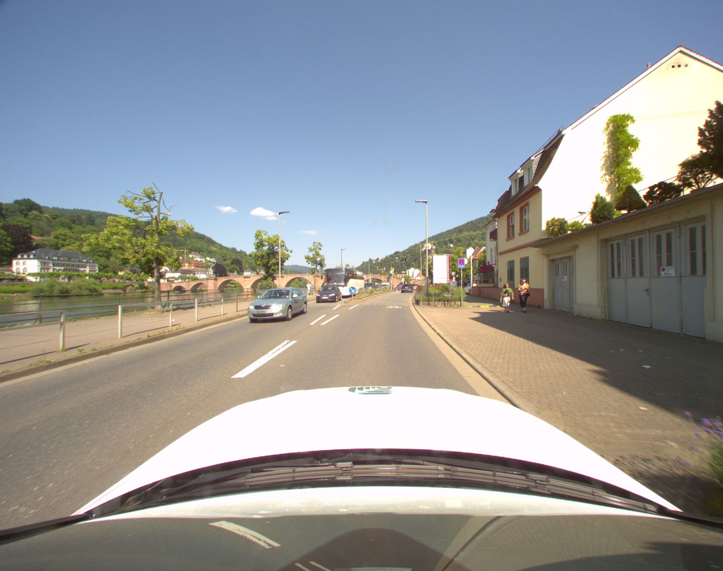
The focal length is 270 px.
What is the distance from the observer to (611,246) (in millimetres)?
10418

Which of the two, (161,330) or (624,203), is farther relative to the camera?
(624,203)

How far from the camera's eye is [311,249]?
120 ft

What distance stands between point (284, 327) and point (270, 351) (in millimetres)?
3607

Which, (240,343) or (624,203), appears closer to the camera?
(240,343)

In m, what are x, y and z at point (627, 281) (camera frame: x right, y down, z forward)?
(9.30, -0.09, 9.64)

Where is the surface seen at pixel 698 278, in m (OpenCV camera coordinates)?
(8.84, -0.13, 7.21)

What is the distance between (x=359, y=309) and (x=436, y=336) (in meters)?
8.38

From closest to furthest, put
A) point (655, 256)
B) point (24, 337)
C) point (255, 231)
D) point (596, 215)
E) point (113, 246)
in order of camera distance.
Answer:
point (24, 337) < point (655, 256) < point (596, 215) < point (113, 246) < point (255, 231)

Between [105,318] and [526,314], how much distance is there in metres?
18.5

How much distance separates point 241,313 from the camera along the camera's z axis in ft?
45.4

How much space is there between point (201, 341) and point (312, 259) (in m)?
29.6

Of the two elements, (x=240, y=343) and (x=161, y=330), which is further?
(x=161, y=330)

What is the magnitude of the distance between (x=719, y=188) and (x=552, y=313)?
7705 mm

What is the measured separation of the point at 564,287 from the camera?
45.5ft

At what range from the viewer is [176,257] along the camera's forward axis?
13.9m

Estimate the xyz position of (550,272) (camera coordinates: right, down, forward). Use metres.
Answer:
(10.11, -0.63, 14.89)

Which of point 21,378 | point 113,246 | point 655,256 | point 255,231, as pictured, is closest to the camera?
point 21,378

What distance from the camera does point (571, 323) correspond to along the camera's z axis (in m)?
9.68

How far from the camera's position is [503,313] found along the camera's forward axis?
13260mm

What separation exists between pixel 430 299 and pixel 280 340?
12.6 meters

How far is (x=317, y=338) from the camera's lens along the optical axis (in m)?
7.74

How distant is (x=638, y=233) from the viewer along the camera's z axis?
9123 mm
